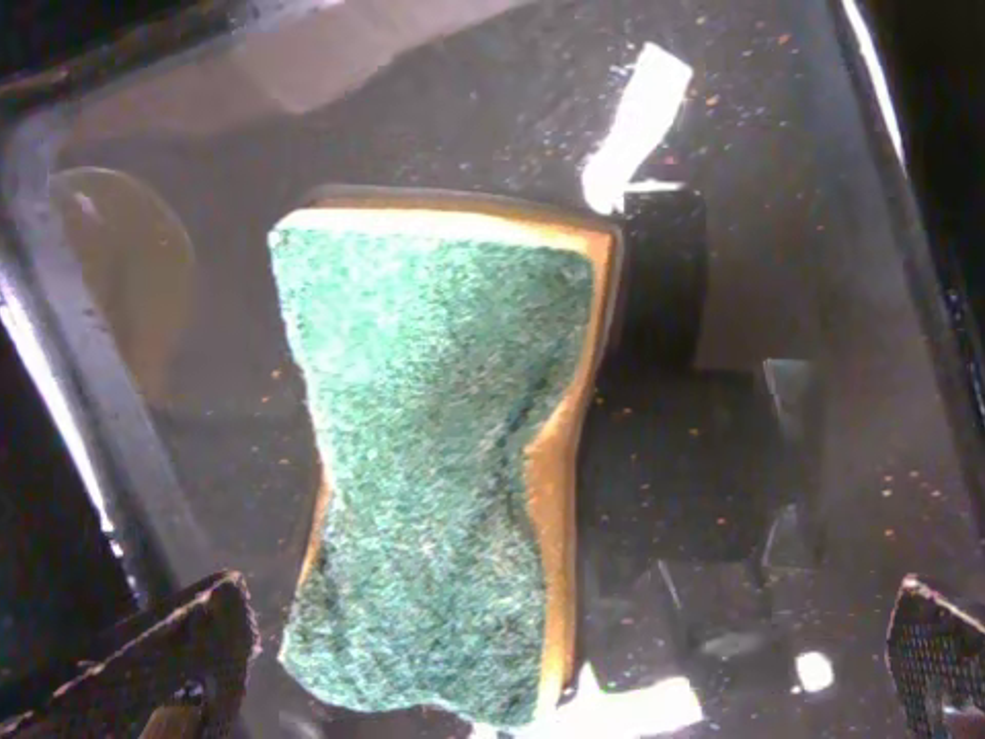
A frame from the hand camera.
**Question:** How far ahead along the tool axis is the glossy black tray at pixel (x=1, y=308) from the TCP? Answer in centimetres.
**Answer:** Approximately 5.5 centimetres.

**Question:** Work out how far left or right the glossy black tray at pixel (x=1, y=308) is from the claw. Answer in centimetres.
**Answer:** 11.7 centimetres to the left.

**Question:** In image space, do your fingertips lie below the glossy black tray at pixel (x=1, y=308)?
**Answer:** Yes.

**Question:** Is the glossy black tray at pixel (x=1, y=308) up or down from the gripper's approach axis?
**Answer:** Up.

